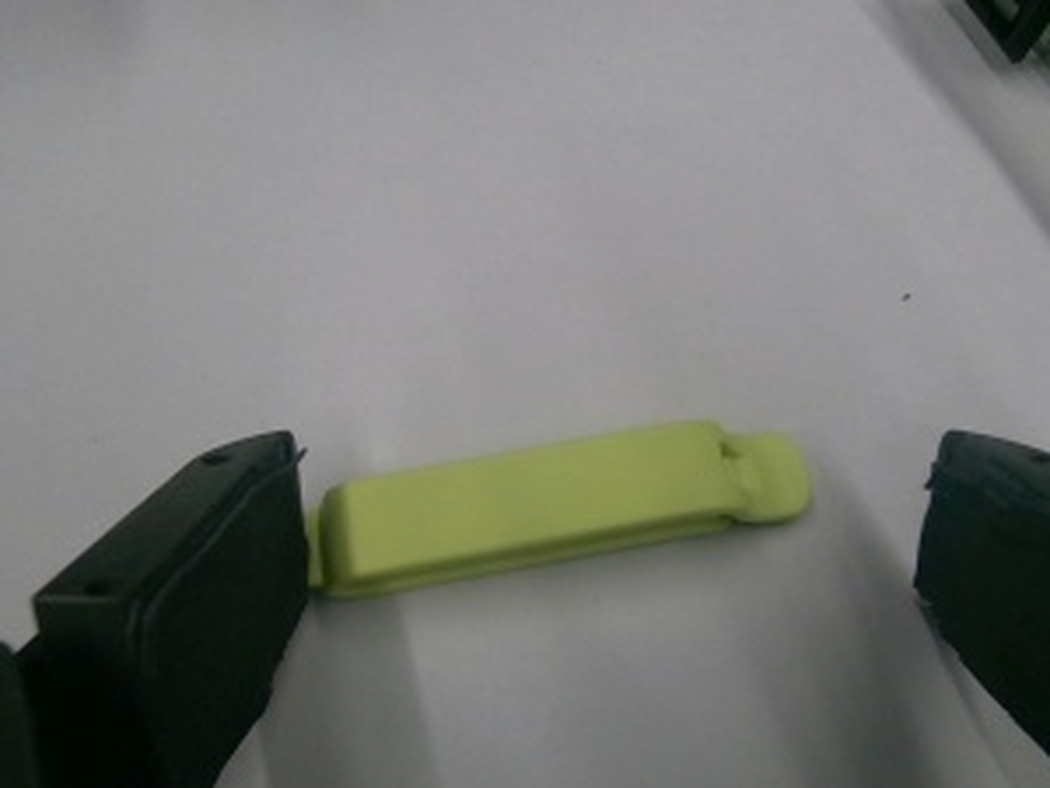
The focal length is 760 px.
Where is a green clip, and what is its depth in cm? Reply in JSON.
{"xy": [558, 502], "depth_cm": 9.5}
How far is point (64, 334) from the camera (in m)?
0.119
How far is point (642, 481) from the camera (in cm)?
9.6
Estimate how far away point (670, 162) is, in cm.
13.8
